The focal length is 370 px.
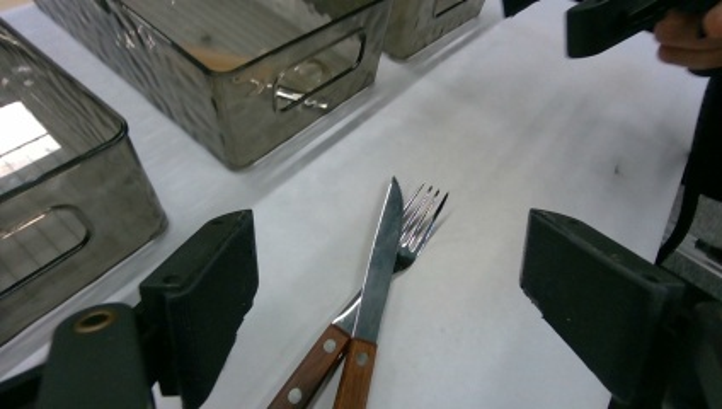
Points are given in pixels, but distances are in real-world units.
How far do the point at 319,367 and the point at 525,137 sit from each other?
0.239 m

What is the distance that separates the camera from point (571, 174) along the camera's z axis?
0.933 ft

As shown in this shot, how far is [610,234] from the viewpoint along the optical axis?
25.6cm

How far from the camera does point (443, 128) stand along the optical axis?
29.3cm

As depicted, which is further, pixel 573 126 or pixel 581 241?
pixel 573 126

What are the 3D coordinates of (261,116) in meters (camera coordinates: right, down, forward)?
(-0.059, -0.053, 0.220)

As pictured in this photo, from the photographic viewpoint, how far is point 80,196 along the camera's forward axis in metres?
0.149

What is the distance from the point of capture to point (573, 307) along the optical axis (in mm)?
81

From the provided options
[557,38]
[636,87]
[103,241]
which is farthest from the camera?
[557,38]

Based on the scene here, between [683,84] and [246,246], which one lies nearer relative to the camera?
[246,246]

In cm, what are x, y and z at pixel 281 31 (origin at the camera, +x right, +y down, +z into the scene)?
(-7.1, -15.6, 33.1)

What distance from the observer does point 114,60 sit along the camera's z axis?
0.846 ft

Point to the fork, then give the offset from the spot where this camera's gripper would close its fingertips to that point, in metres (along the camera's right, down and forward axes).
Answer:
(418,224), offset (0.027, 0.005, 0.124)

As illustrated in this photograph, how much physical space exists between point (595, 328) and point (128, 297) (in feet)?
0.661

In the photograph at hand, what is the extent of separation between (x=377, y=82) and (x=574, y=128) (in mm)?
175

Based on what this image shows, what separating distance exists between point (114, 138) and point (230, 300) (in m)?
0.108

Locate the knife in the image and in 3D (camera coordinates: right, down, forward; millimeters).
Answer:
[378,256], at (10, 30, 213)

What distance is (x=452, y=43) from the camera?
36.5cm

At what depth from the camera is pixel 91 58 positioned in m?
0.279
